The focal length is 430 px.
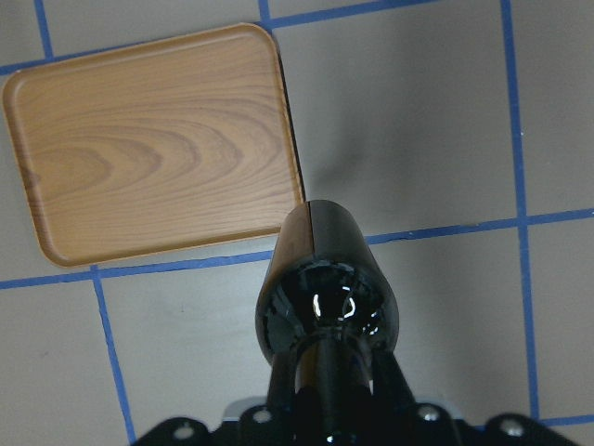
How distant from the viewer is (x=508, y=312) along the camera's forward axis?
47.9 centimetres

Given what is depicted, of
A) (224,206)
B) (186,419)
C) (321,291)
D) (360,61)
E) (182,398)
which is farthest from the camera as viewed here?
(182,398)

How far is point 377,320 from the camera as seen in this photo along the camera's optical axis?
0.664 feet

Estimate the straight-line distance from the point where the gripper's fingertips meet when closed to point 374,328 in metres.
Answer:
0.05

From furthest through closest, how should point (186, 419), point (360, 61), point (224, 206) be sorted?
point (224, 206)
point (360, 61)
point (186, 419)

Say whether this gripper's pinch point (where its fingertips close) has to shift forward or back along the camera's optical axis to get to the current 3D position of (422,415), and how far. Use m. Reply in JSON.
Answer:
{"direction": "back", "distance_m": 0.047}

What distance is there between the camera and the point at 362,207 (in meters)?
0.47

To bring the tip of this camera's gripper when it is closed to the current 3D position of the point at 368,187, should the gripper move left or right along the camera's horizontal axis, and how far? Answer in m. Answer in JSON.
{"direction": "right", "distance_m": 0.061}

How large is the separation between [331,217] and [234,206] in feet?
0.68

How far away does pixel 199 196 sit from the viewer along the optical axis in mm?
478

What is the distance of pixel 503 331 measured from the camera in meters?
0.48

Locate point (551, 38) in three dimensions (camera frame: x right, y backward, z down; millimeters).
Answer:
(254, -433, -186)

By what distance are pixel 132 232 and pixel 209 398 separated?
218 millimetres

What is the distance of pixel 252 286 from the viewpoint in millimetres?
493

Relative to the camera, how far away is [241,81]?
455 millimetres

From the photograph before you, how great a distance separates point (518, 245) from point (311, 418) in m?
0.41

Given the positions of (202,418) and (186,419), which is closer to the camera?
(186,419)

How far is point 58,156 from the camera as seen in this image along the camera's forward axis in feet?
1.58

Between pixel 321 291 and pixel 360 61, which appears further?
pixel 360 61

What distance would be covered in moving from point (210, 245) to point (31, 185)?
21.5cm

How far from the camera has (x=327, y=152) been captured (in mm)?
464

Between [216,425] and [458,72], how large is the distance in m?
0.49

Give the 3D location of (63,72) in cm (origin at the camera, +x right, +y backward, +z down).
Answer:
(-25.9, -46.6, -16.4)

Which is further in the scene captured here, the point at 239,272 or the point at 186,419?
the point at 239,272

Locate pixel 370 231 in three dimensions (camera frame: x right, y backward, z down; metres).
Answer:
(0.077, -0.474, 0.011)

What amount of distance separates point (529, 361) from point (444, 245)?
0.551ft

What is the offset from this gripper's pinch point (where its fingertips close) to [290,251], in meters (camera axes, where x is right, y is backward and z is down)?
(-0.018, -0.075, -0.042)
